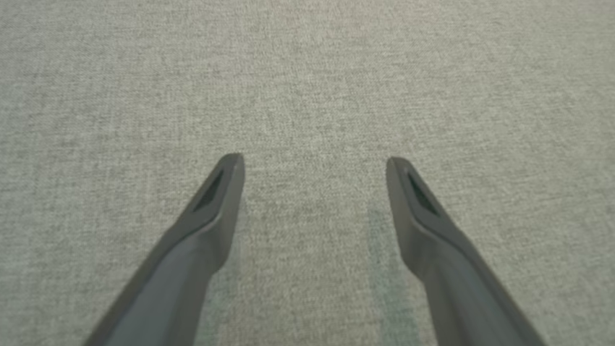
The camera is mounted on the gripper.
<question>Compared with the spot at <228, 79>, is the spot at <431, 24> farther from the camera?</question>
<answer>yes</answer>
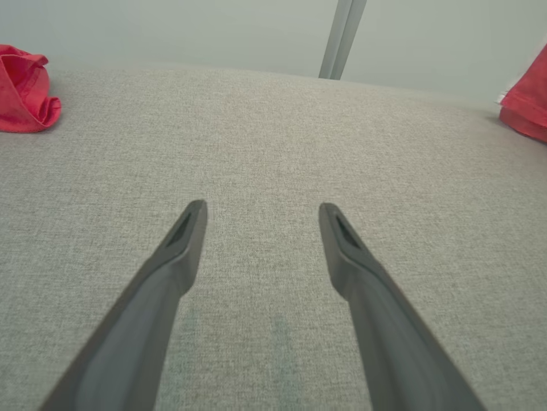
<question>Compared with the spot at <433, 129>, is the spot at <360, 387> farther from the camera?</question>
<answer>no</answer>
